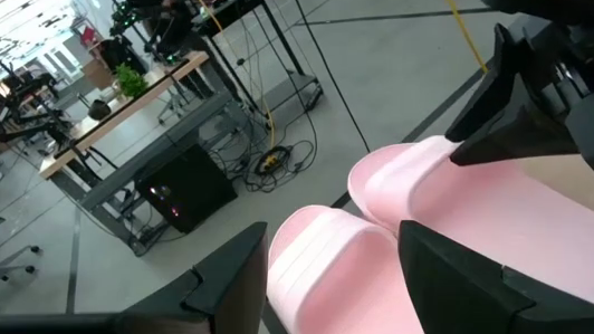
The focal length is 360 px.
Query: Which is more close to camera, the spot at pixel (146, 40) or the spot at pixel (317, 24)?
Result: The spot at pixel (146, 40).
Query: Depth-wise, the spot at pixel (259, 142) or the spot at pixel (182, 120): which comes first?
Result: The spot at pixel (182, 120).
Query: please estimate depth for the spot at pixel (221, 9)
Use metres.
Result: Approximately 2.46 meters.
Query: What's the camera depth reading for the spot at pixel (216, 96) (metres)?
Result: Approximately 2.58 meters.
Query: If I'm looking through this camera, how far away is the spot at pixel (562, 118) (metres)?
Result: Approximately 0.18 meters.
